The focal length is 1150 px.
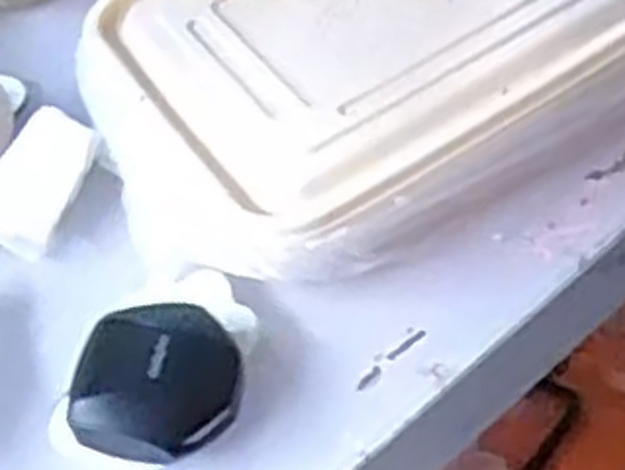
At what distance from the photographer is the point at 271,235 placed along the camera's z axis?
15.92 inches

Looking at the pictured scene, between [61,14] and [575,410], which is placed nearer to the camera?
[61,14]

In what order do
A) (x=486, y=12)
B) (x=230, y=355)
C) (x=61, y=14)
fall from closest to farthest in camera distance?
(x=230, y=355) → (x=486, y=12) → (x=61, y=14)

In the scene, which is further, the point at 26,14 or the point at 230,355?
the point at 26,14

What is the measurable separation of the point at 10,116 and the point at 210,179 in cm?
13.4

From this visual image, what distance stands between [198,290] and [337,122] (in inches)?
3.12

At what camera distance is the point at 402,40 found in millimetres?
444

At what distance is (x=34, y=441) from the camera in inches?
15.91

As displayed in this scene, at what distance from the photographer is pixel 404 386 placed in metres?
0.391

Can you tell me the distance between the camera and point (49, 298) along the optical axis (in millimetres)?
451

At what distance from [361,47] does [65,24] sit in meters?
0.199

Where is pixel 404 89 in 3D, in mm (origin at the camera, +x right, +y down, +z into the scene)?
(35, -55, 429)

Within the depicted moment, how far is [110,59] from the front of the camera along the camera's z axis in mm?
486

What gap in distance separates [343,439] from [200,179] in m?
0.109

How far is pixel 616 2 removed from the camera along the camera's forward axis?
1.423 ft

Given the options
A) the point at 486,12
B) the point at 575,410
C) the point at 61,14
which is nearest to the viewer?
the point at 486,12

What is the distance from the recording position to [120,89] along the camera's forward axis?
1.550ft

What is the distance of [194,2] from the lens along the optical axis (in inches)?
19.32

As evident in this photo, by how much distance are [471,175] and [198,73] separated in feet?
0.396

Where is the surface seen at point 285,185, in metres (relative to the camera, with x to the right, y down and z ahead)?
(-0.010, -0.018, 0.410)

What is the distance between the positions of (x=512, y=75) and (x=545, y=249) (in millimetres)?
66

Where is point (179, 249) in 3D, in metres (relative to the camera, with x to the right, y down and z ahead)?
(-0.048, 0.005, 0.430)

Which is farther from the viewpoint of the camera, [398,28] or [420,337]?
[398,28]
